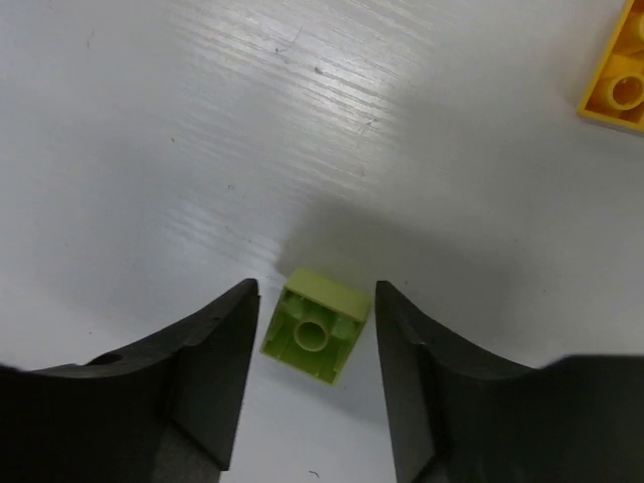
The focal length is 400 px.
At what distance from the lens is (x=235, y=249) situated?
0.536 feet

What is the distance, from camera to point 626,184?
127 millimetres

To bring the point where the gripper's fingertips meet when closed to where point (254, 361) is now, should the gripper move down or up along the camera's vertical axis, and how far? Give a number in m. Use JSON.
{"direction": "down", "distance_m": 0.036}

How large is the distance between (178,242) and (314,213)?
62 mm

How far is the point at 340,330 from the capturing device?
0.449 feet

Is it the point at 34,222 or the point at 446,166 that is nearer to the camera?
the point at 446,166

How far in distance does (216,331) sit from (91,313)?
129 millimetres

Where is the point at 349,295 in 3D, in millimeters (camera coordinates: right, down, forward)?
(7, 21, 146)

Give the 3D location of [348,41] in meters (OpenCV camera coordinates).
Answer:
(0.006, -0.066, 0.133)

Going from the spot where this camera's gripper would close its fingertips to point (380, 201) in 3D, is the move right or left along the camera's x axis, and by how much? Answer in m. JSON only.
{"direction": "right", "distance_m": 0.024}

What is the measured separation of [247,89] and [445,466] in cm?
13.2

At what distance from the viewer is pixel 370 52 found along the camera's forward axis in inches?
5.20

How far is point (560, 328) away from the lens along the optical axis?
0.474ft

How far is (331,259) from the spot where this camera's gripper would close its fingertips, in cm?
1.4

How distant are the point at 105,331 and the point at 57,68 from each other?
11.9 centimetres

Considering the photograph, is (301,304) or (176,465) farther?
(301,304)

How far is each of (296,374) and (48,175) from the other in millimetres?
141

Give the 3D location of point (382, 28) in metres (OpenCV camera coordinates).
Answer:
(0.017, -0.069, 0.129)

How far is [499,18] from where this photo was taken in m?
0.12

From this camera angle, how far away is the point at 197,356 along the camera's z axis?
3.30 inches

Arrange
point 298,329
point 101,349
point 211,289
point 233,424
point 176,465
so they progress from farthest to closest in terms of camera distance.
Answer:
point 101,349 > point 211,289 > point 298,329 > point 233,424 > point 176,465

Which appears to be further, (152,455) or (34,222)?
(34,222)

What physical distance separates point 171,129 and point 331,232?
2.96 inches

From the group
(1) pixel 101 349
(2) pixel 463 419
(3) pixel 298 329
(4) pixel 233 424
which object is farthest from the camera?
(1) pixel 101 349

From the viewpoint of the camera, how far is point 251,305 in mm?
135

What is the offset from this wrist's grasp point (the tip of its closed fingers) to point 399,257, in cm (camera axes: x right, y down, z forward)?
(3.2, -1.2, 0.1)

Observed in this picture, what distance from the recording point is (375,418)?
17.3 cm
